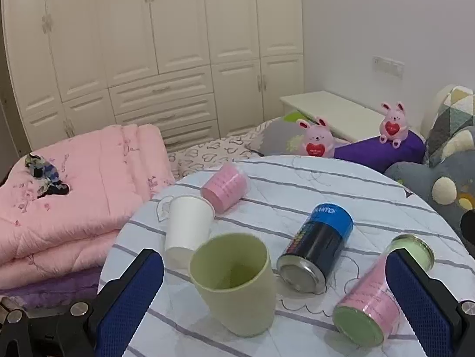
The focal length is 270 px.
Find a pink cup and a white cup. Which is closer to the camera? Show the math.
Pink cup: pixel (226, 187), depth ≈ 43.9 cm
White cup: pixel (187, 231), depth ≈ 34.3 cm
Compare the depths: 34.3 < 43.9
Answer: white cup
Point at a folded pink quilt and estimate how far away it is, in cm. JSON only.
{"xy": [69, 201], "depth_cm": 74.3}
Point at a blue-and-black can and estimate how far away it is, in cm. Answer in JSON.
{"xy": [318, 249], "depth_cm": 29.8}
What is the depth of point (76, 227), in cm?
67.6
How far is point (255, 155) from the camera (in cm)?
150.9
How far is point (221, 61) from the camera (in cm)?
187.6
